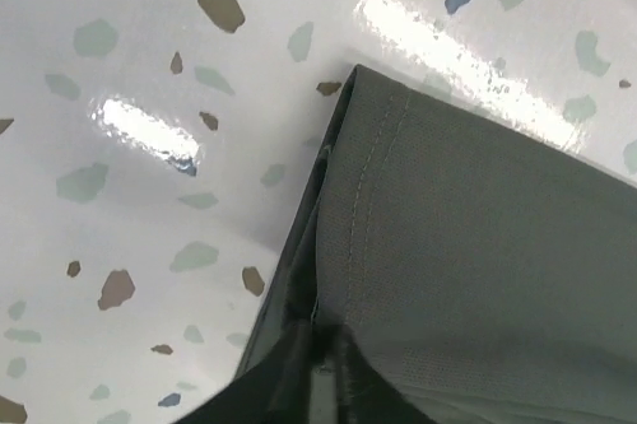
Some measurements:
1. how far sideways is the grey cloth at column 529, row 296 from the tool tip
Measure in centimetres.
right: 9cm
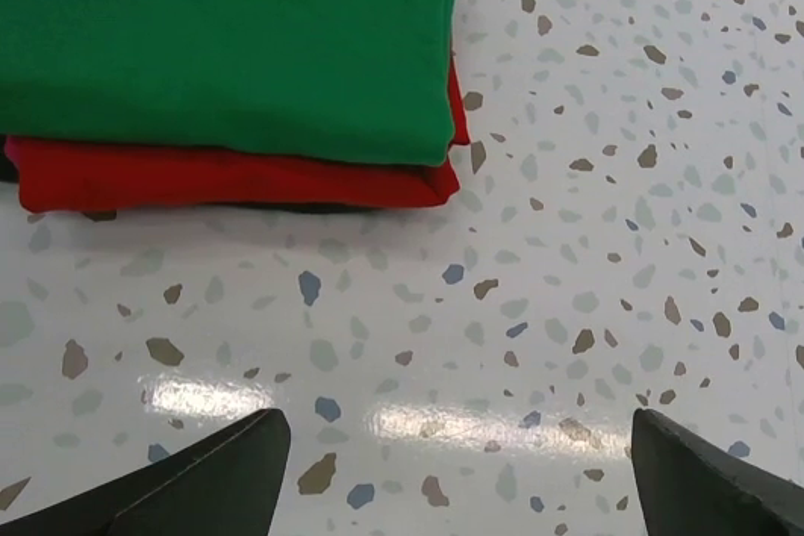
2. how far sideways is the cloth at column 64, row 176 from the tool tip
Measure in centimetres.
left: 19cm
